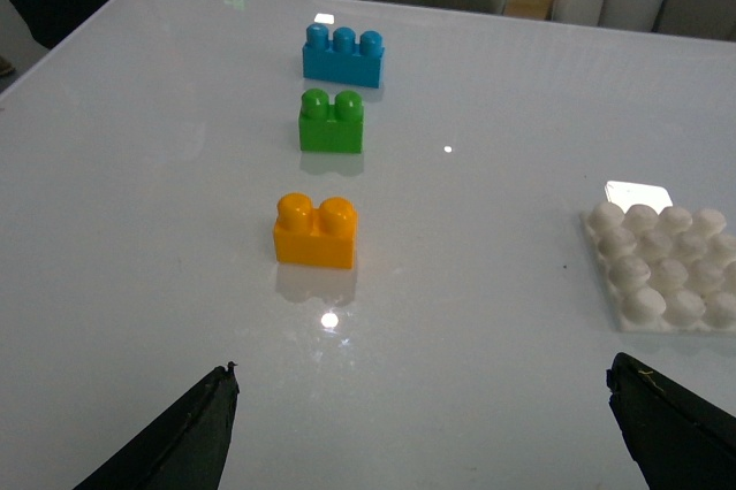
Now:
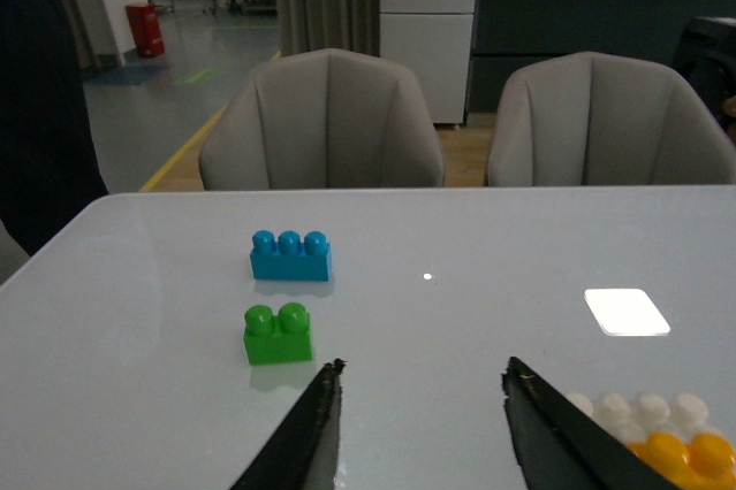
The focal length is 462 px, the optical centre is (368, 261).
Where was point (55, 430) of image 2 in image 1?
[119, 185]
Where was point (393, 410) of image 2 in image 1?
[436, 205]
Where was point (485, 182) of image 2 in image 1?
[547, 17]
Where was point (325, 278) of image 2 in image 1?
[375, 85]
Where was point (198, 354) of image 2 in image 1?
[249, 138]
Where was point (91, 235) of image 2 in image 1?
[130, 18]
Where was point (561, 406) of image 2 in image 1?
on the gripper
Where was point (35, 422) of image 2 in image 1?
[99, 176]
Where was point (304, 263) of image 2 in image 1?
[357, 65]
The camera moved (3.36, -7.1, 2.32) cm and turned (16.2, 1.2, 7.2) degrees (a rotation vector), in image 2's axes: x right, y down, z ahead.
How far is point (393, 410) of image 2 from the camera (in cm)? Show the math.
Match in image 1: (436, 205)
Lens distortion: small
With the camera's turn undone = (436, 205) rotated by (-16.2, -1.2, -7.2) degrees = (427, 329)
Parallax in y = 329 - 410 = -81 px
Pixels from centre = 329 - 261 = 68 px
Depth = (focal length × move down - pixels from centre × move ahead) / parallax = (462 × (-7.1) - 68 × 2.32) / (-81) = (-3280.2 - 157.76) / (-81) = -3437.96 / (-81) = 42.4 cm
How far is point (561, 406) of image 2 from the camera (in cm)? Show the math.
Match in image 1: it moves with the camera, so can't triangulate
Depth ≈ 8.2 cm
